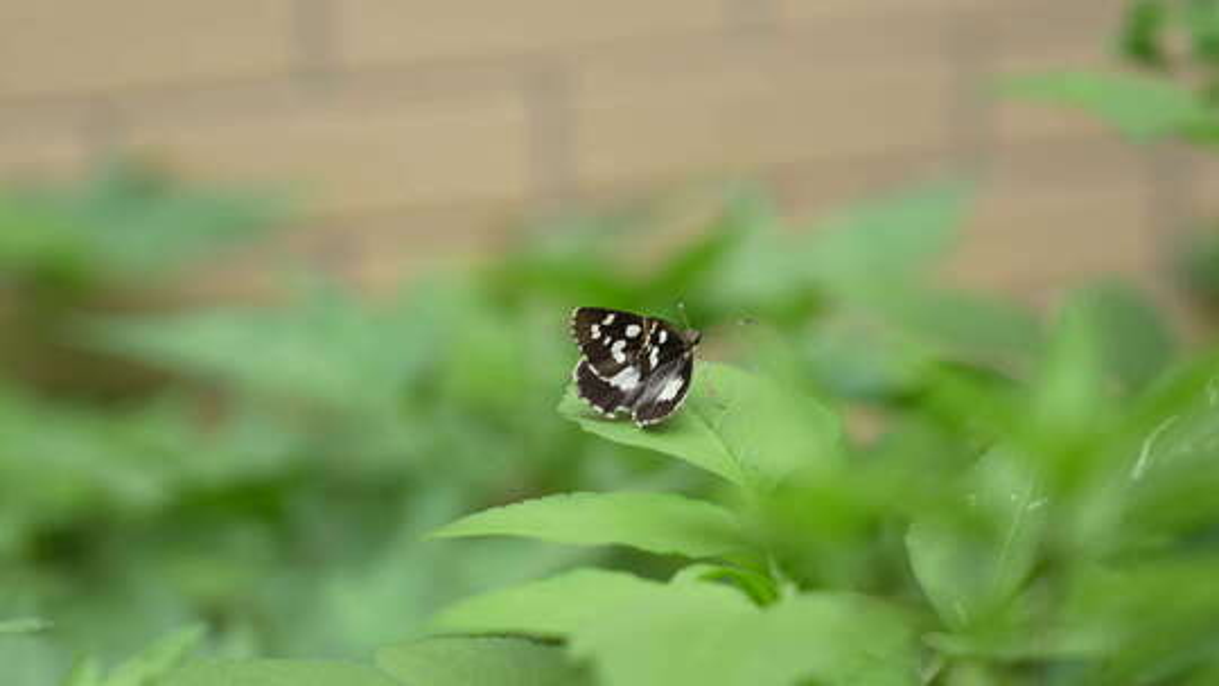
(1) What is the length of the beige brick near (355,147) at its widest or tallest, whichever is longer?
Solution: 23.3 centimeters.
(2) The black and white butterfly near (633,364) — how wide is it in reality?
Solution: 2.9 centimeters.
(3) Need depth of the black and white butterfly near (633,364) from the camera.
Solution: 56.7 centimeters.
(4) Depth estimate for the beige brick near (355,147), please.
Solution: 152.0 centimeters.
